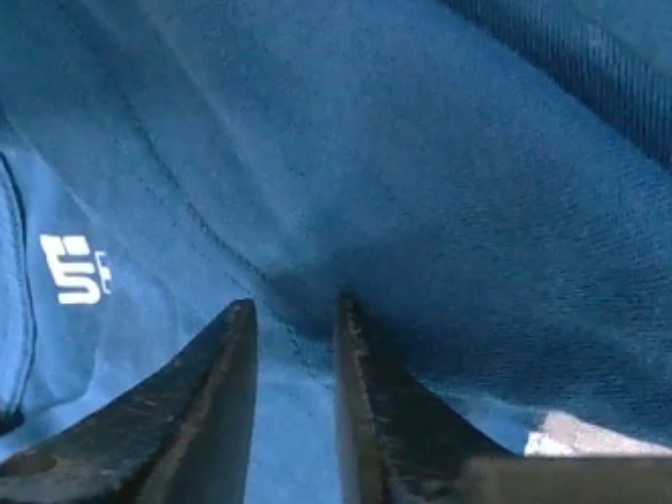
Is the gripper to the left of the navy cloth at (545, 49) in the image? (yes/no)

Yes.

